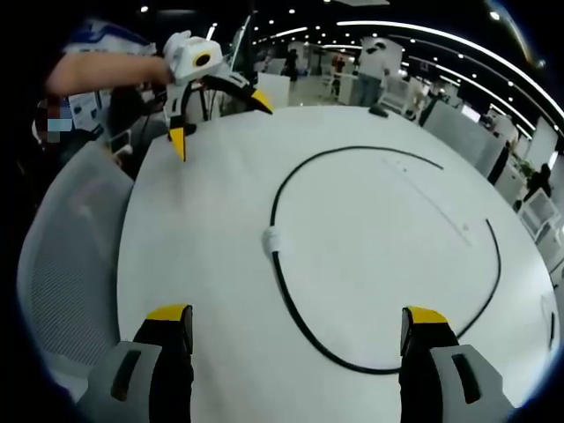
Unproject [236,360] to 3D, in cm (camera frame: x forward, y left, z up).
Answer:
(13.7, 5.1, -13.7)

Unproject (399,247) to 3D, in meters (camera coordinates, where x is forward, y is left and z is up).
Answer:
(0.233, -0.158, -0.041)

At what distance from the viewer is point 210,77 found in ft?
0.708

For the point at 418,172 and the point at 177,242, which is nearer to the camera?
the point at 177,242

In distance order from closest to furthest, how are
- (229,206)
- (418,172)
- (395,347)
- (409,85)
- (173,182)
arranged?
(395,347) < (229,206) < (173,182) < (418,172) < (409,85)

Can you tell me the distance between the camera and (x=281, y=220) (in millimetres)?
258

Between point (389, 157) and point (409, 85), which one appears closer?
point (389, 157)

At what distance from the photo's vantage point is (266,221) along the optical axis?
0.256 metres

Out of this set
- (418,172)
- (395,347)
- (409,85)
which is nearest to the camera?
(395,347)

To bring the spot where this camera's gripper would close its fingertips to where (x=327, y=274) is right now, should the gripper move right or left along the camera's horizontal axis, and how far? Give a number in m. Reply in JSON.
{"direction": "right", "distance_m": 0.039}

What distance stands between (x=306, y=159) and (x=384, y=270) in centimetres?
26.5

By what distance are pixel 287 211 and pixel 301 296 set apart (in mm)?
125

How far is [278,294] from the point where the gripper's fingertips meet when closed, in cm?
6.8

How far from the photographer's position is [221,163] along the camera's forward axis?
35.4 centimetres

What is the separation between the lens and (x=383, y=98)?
222.6cm

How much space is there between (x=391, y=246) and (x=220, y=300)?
231 millimetres

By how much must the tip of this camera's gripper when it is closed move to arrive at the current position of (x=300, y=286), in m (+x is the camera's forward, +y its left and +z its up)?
(0.070, -0.007, -0.013)

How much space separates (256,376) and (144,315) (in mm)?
149

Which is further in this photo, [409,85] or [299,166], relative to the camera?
[409,85]

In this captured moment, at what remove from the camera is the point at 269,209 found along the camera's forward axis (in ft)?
0.892

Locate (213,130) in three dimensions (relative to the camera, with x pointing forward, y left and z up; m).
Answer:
(0.481, 0.227, 0.263)

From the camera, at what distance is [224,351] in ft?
0.466

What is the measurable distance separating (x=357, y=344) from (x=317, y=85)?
18.524ft

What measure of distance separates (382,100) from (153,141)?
10.157ft

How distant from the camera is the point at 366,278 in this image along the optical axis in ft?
0.667

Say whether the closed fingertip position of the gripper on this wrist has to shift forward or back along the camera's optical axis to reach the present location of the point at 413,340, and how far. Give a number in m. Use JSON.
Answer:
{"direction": "back", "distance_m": 0.063}

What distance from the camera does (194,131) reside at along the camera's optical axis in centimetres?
48.1
